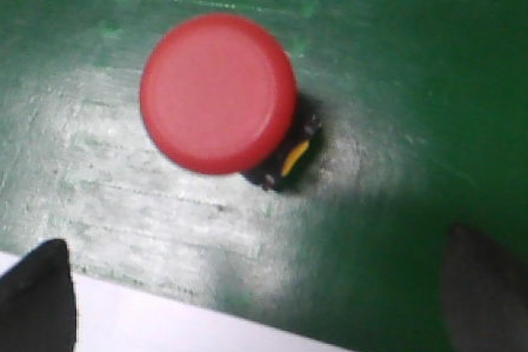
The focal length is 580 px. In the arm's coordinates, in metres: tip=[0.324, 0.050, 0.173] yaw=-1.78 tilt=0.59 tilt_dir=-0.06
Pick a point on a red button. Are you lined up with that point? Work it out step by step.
Red button: pixel (216, 84)
Spot straight below the gripper: (290, 265)
Error right in the image ≈ -0.012 m
Error up in the image ≈ 0.044 m
Image right, in the arm's axes = (cos(yaw), sin(yaw)) = (cos(-1.78), sin(-1.78)) = (-0.208, -0.978)
Image up, in the arm's axes = (-sin(yaw), cos(yaw)) = (0.978, -0.208)
Move = error right * image right + error up * image up = -0.012 * (-0.208, -0.978) + 0.044 * (0.978, -0.208) = (0.046, 0.003) m
Goal = tip + move = (0.324, 0.050) + (0.046, 0.003) = (0.370, 0.053) m
Distance to move = sqrt(0.046^2 + 0.003^2) = 0.046 m
Lined up (within 0.02 m)? 0.046 >= 0.02, so no
